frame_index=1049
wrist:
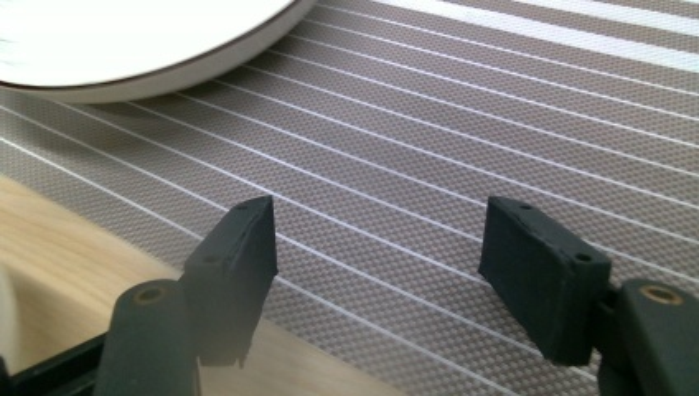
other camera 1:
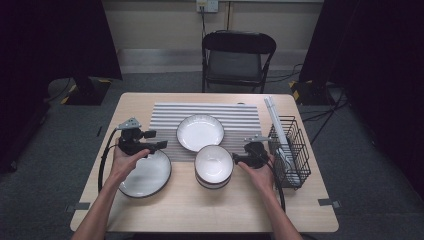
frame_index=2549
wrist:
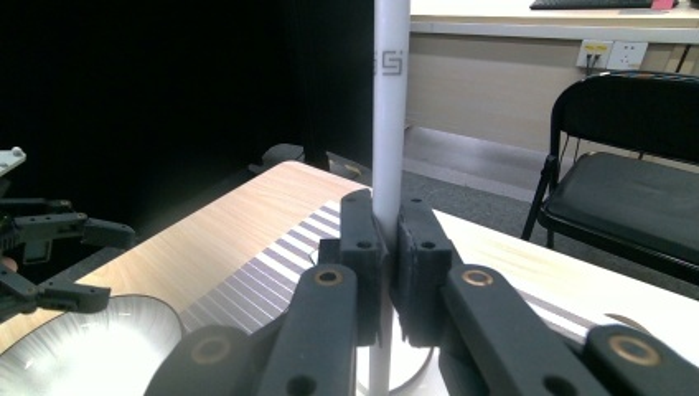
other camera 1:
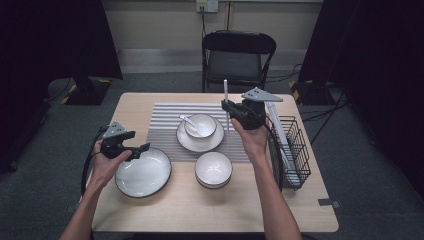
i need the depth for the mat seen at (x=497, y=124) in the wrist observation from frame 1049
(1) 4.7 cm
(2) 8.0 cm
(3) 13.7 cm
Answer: (3)
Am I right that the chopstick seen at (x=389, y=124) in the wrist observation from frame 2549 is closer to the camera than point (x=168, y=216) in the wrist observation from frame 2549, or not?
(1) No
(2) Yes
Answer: (2)
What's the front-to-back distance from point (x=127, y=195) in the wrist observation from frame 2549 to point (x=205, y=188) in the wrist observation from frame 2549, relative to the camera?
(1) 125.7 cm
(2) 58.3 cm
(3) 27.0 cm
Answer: (3)
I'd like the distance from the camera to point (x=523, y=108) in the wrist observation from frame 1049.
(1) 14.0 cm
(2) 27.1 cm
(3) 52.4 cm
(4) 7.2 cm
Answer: (1)
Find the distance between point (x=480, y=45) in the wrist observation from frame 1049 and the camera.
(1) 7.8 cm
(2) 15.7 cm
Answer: (2)
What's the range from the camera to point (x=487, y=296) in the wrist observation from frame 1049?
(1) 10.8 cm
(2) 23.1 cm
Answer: (1)
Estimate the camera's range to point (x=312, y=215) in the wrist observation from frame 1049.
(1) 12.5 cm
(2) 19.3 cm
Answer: (1)
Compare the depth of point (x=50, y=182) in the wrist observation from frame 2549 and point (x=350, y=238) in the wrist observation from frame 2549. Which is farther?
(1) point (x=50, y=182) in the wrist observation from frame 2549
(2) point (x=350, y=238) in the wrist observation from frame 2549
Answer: (1)
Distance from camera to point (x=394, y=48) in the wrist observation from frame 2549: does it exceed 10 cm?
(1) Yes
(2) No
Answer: (2)
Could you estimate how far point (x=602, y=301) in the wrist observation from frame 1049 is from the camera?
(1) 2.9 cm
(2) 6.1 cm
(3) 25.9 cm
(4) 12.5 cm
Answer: (2)
